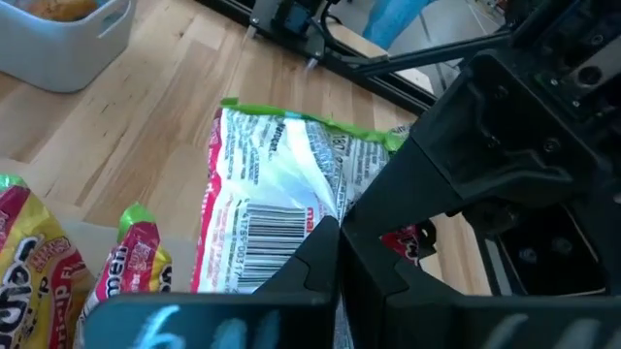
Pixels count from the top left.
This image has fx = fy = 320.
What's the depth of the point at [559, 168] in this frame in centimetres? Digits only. 10.0
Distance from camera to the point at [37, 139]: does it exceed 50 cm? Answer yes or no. No
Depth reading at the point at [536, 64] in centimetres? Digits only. 10.6
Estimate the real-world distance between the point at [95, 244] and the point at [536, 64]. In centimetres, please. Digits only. 28.8
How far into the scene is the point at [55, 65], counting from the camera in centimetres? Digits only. 25.8
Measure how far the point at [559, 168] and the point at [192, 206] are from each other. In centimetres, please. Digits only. 27.1
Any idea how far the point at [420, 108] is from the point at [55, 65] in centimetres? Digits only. 53.5
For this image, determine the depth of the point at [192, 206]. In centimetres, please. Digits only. 29.1
